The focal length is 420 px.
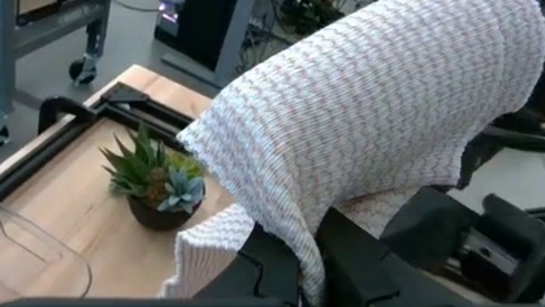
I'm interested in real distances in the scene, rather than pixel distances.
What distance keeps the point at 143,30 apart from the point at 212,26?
46.7 cm

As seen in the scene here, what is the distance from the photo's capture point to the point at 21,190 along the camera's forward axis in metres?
0.515

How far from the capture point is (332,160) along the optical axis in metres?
0.092

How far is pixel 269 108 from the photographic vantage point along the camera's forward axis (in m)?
0.087

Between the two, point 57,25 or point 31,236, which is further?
point 57,25

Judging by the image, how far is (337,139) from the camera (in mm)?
91

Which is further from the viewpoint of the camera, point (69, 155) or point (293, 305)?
point (69, 155)

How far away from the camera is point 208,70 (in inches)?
93.05

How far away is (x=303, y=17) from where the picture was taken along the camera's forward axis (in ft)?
10.217

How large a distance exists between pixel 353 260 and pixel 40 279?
1.549 ft

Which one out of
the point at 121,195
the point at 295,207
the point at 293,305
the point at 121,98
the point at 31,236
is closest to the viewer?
the point at 293,305

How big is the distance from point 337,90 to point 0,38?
1.424m

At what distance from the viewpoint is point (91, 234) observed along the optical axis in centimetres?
50.8

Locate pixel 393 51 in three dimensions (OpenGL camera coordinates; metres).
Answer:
(0.027, 0.023, -0.094)

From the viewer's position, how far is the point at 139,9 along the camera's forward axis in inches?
102.59

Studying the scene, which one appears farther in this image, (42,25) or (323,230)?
(42,25)

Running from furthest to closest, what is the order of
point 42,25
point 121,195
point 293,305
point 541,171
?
point 541,171
point 42,25
point 121,195
point 293,305

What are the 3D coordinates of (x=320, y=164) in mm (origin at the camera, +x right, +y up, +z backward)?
(10, -2, -90)

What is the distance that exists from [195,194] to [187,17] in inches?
79.04

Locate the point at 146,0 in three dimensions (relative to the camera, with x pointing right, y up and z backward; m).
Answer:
(-0.839, 1.015, -2.739)

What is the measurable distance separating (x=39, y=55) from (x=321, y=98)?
2116mm

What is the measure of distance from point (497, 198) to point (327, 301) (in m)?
0.184

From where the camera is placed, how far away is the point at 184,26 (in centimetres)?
234.5
